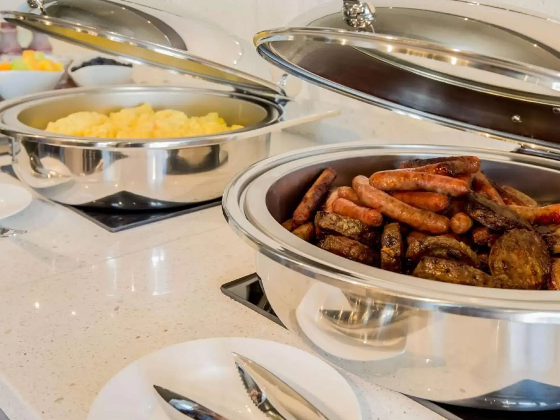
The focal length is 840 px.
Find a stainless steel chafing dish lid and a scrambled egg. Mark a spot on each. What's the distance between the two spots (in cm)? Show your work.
Stainless steel chafing dish lid: at (142, 34), depth ≈ 103.3 cm
Scrambled egg: at (139, 124), depth ≈ 117.1 cm
Offset in the image plane ≈ 10.0 cm
Depth offset = 117.1 − 103.3 = 13.8 cm
Distance = √(offset in the image plane² + depth offset²) = √(10.0² + 13.8²) = 17.0 cm
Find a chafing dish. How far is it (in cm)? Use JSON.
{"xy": [142, 157], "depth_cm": 102.8}
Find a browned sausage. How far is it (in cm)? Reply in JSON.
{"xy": [417, 182], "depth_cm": 84.1}
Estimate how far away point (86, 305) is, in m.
0.869
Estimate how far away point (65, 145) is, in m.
1.016
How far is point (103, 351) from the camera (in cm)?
79.8
